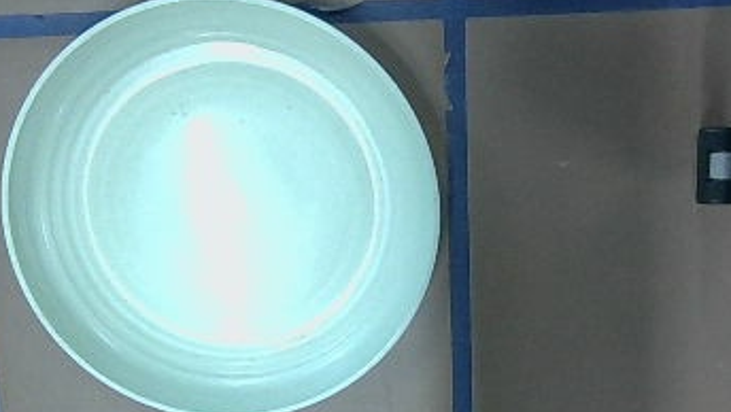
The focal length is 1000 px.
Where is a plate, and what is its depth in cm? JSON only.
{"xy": [219, 190], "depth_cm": 46.3}
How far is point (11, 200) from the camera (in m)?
0.449
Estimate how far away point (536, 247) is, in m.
0.478
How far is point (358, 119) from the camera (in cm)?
45.0
